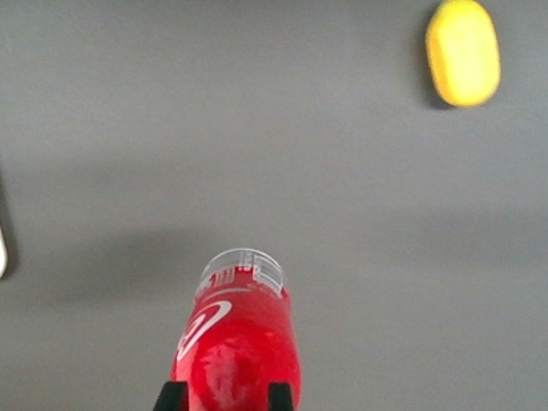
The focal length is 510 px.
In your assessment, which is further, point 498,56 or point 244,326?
point 498,56

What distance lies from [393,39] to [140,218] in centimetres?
28.0

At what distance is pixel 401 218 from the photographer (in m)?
0.50

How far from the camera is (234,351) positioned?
0.561 ft

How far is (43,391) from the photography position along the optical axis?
53.5 cm

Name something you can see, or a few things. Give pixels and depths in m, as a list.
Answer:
- bottle [236,355]: 0.170 m

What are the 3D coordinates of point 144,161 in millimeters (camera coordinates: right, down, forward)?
(-120, -40, 472)

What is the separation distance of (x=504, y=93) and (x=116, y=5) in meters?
0.35

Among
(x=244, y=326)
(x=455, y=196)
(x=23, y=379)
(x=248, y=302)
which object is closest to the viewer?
(x=244, y=326)

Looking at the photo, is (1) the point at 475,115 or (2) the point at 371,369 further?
(2) the point at 371,369

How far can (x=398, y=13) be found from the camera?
0.45 meters

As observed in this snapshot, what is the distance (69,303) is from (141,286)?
77mm

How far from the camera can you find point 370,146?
47.9 centimetres

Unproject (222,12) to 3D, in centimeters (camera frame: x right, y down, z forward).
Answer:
(-4.4, -16.2, 44.0)

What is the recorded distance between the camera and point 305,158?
1.571 feet

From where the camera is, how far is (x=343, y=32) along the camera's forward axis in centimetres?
45.0

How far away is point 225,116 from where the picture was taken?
46.4 centimetres

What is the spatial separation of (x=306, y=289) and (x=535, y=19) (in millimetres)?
315
